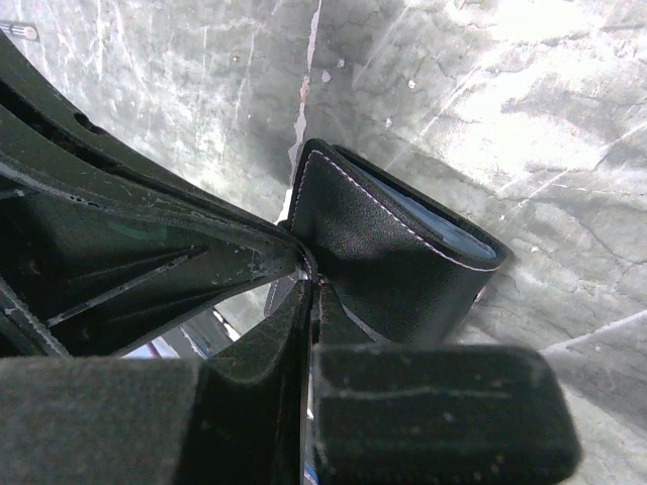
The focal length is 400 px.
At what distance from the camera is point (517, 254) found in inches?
4.67

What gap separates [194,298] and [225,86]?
102 millimetres

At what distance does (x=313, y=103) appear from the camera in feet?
0.495

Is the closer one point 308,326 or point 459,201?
point 308,326

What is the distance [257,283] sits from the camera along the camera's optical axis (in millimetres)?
146

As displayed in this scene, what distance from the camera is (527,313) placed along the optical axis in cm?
12.3

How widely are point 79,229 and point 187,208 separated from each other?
0.099 feet

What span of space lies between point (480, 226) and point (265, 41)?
0.109 m

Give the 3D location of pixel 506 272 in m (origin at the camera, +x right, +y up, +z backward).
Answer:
(0.055, -0.010, -0.123)

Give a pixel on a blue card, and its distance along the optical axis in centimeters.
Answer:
[435, 224], 12.3 centimeters

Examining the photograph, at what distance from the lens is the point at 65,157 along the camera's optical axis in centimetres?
10.1

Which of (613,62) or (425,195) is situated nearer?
(613,62)

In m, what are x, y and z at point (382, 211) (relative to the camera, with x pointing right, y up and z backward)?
(0.016, 0.009, -0.121)

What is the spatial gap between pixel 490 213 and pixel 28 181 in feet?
0.396

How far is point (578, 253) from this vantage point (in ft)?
0.349

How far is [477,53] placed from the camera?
105 mm

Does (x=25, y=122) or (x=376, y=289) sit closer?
(x=25, y=122)

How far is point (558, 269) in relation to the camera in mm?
112
